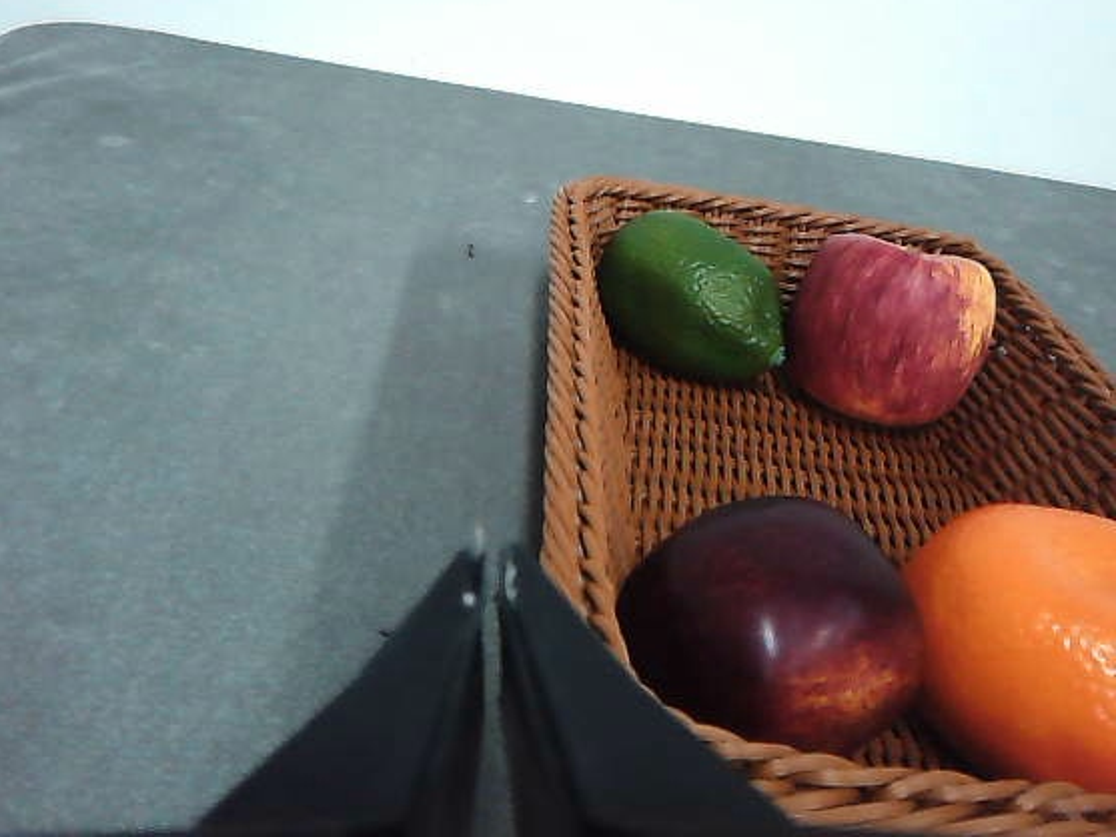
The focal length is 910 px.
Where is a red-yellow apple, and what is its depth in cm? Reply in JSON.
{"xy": [890, 321], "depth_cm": 32.8}
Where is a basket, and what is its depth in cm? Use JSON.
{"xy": [650, 447], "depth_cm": 33.3}
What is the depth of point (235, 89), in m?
0.64
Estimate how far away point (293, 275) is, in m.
0.42
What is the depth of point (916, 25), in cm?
67.6
